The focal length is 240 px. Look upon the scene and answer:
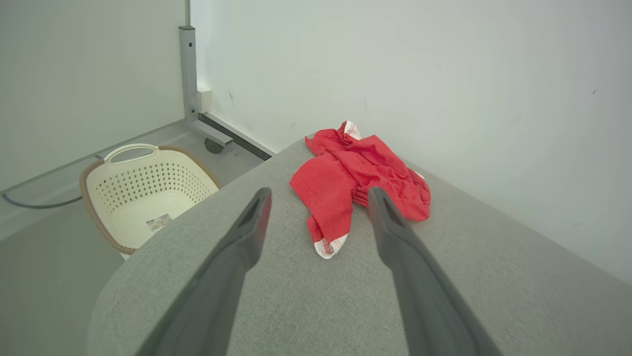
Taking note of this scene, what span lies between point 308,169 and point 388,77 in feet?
1.272

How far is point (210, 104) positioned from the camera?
882 mm

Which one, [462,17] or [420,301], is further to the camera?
[462,17]

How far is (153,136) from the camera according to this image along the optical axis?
776mm

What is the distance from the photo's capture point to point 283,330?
0.209m

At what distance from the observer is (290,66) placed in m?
0.674

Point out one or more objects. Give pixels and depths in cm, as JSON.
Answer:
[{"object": "garment", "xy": [355, 183], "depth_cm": 31.7}]

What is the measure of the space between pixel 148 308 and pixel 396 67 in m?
0.623

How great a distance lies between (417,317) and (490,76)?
1.970 feet

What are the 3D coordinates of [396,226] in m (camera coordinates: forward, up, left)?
(0.078, -0.013, -0.026)

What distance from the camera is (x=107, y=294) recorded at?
215 mm

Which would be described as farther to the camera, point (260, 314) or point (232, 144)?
point (232, 144)

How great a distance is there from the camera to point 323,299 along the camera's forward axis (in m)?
0.233

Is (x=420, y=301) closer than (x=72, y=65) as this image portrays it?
Yes

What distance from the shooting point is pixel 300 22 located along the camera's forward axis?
1.991 feet

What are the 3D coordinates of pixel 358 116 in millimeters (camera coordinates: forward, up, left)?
(650, 193, -111)

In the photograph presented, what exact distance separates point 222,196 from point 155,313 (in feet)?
0.492

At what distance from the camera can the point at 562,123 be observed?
46.3 centimetres
